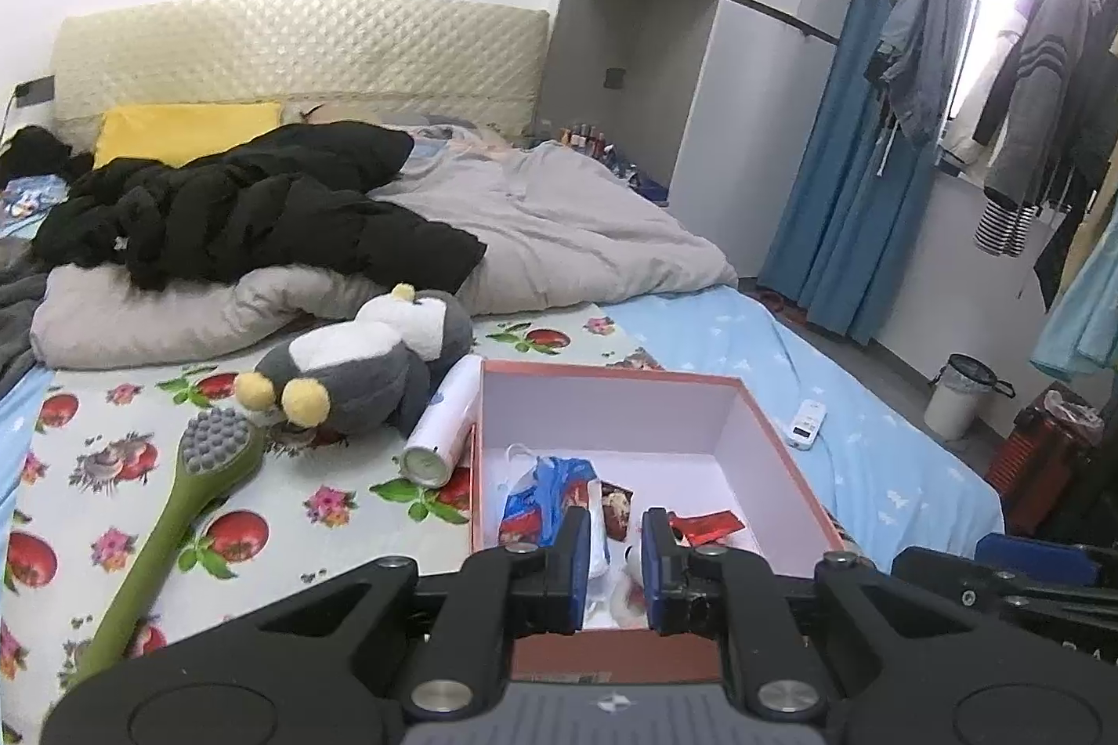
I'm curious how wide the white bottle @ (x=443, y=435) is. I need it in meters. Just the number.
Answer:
0.059
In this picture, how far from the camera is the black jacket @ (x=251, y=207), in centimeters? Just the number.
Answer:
72.7
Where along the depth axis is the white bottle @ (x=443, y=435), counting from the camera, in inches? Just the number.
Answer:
24.0
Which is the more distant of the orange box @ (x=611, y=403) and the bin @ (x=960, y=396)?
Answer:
bin
